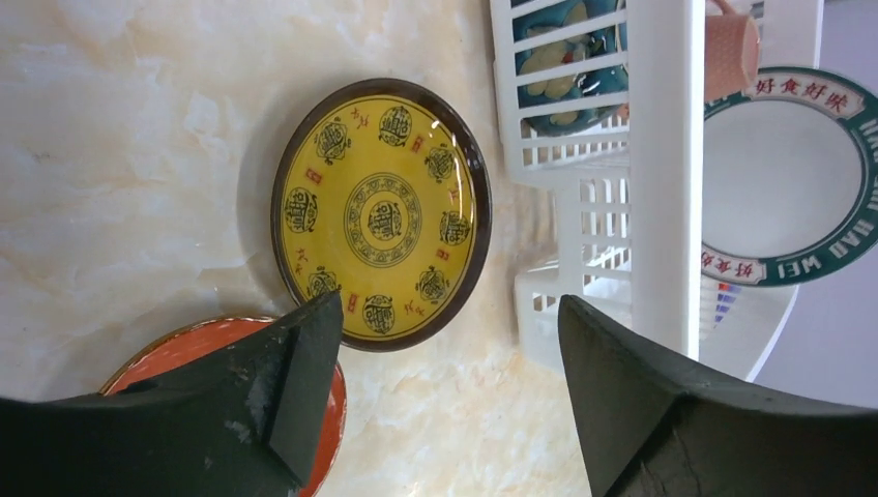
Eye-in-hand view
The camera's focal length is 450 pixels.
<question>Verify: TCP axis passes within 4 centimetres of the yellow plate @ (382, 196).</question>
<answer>no</answer>
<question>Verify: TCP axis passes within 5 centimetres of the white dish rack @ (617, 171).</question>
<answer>no</answer>
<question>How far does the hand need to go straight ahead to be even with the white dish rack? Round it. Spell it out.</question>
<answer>eleven centimetres</answer>
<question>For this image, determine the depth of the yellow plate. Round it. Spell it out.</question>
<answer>twenty-six centimetres</answer>
